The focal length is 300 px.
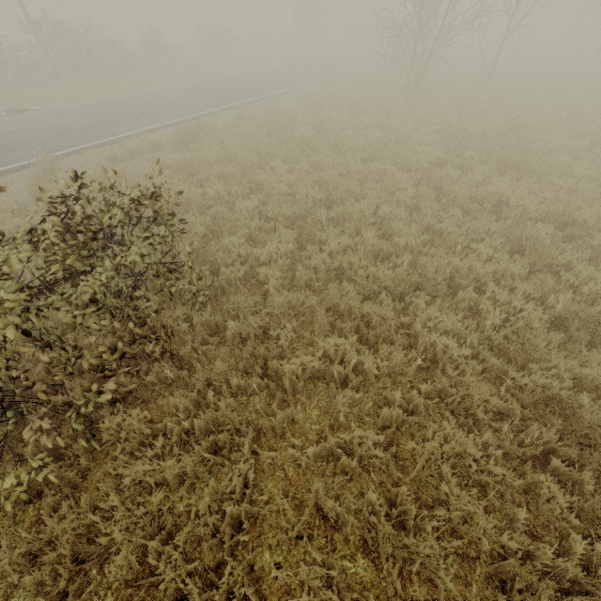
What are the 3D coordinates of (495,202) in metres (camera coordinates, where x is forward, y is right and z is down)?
(7.12, 4.62, -2.33)

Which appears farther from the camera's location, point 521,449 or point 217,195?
point 217,195

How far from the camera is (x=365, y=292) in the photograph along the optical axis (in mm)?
5047

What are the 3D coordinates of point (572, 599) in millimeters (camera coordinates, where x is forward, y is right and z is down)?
(2373, 2147, 2362)

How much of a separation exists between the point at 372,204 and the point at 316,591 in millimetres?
6647

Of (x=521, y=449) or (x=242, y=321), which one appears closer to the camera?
(x=521, y=449)

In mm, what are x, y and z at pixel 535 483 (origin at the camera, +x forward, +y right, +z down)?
(3035, 2376, 1845)

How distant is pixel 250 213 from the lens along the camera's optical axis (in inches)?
273

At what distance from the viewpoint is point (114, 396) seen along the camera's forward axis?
3.50 metres

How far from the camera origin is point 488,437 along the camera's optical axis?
3.12 m

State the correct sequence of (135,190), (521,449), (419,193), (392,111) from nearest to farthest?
(521,449) → (135,190) → (419,193) → (392,111)

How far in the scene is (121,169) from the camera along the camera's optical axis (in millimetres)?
8477

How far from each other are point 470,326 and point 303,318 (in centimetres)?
254

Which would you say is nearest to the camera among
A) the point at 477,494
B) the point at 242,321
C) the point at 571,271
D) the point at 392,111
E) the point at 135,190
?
the point at 477,494

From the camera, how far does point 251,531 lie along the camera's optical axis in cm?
291

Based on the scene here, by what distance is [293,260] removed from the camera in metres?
6.05

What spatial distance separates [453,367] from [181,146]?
36.2ft

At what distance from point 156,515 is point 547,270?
7.07 meters

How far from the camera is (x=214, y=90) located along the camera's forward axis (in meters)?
16.9

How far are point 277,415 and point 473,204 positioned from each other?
6608mm

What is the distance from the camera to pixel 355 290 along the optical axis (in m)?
5.04

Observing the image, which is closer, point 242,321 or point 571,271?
point 242,321

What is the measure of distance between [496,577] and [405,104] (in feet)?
54.4
